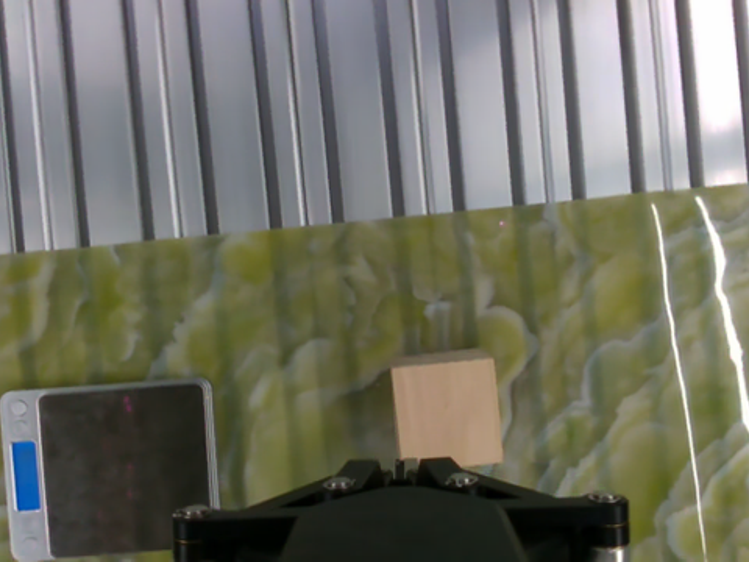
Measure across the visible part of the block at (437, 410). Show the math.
Real size: about 5.9 cm
Opposite edges: (396, 415), (498, 405)
Apparent size = sqrt((498 - 396)^2 + (415 - 405)^2) = 102 px
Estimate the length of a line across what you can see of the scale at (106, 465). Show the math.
Real size: about 12.6 cm
Opposite edges: (5, 477), (215, 460)
Apparent size = sqrt((215 - 5)^2 + (477 - 460)^2) = 211 px
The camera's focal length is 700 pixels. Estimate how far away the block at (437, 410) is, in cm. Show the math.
Distance = focal length * real size / apparent size = 700 * 5.9 / 102 = 40.5 cm
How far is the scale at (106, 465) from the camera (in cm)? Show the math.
Distance = focal length * real size / apparent size = 700 * 12.6 / 211 = 41.8 cm
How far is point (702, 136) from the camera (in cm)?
47.1
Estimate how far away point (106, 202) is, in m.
0.45
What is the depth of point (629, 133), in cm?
46.8
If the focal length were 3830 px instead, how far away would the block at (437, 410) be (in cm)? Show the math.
Distance = focal length * real size / apparent size = 3830 * 5.9 / 102 = 221.5 cm
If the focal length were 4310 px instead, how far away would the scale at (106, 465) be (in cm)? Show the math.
Distance = focal length * real size / apparent size = 4310 * 12.6 / 211 = 257.4 cm
